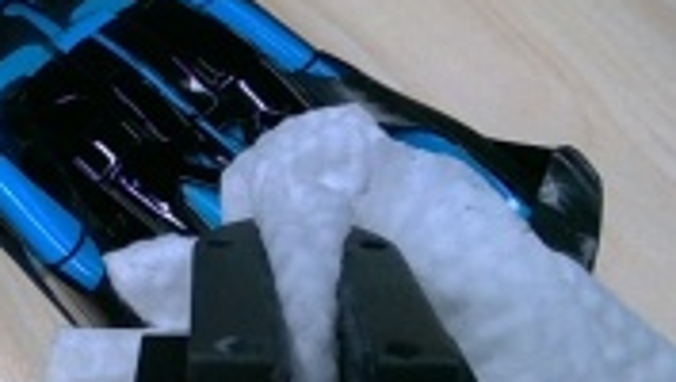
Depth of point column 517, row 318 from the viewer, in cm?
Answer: 10.2 cm
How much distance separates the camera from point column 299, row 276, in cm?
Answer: 9.5 cm
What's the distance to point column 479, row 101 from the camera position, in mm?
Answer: 178 mm
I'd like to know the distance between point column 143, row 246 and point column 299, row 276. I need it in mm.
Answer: 30 mm
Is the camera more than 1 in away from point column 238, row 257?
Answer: yes
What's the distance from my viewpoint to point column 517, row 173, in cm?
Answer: 13.0 cm
